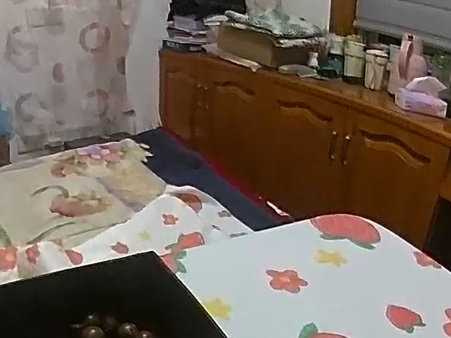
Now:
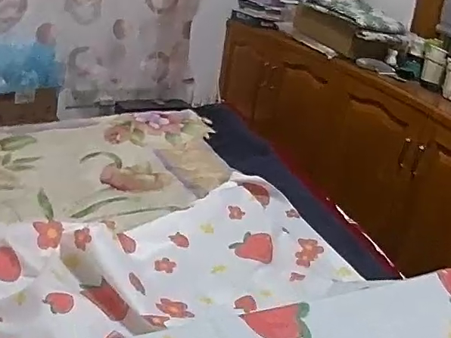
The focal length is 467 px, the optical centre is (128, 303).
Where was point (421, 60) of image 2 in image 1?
[341, 56]
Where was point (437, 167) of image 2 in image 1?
[364, 152]
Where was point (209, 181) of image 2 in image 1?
[147, 197]
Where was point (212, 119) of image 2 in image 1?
[149, 144]
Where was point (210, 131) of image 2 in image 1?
[148, 155]
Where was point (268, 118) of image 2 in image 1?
[207, 136]
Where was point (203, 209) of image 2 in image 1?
[140, 220]
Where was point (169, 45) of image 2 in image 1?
[106, 82]
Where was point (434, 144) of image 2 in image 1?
[358, 132]
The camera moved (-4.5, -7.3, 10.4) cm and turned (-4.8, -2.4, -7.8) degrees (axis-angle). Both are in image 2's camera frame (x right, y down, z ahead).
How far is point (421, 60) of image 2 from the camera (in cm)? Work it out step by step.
Match in image 1: (341, 56)
Lens distortion: too large to triangulate
Depth: about 132.0 cm
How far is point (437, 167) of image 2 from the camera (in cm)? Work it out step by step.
Match in image 1: (364, 152)
Lens distortion: too large to triangulate
Depth: about 112.2 cm
